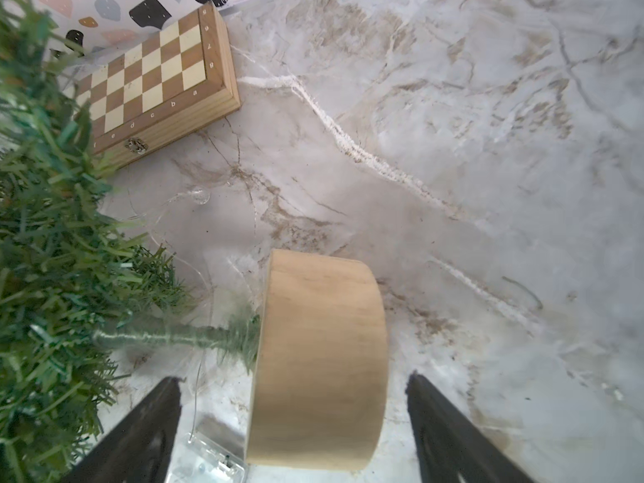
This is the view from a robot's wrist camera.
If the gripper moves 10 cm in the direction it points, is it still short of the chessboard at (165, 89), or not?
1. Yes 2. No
1.
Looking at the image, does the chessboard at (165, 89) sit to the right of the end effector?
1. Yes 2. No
2.
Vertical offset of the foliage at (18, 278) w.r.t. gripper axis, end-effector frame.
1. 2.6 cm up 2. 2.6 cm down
1.
